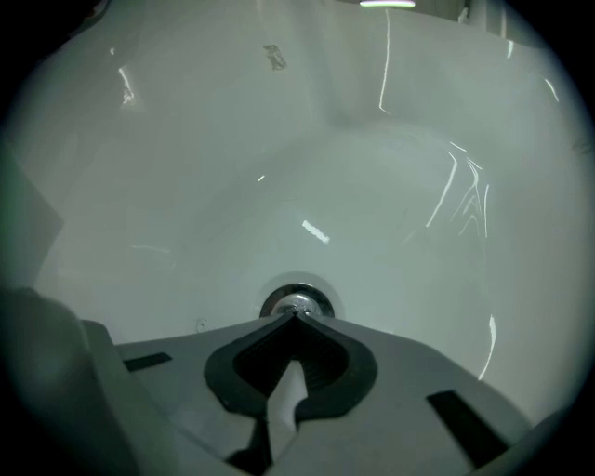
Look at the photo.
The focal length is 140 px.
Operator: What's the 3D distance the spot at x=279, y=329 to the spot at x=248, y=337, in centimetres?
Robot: About 2.3 centimetres.
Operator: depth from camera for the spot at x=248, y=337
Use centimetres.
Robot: About 6.8 centimetres.
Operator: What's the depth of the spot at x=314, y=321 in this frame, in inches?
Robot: About 3.6 inches.
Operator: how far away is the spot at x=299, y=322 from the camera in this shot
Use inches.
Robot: About 3.8 inches.
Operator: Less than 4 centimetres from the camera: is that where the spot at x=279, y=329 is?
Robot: No.
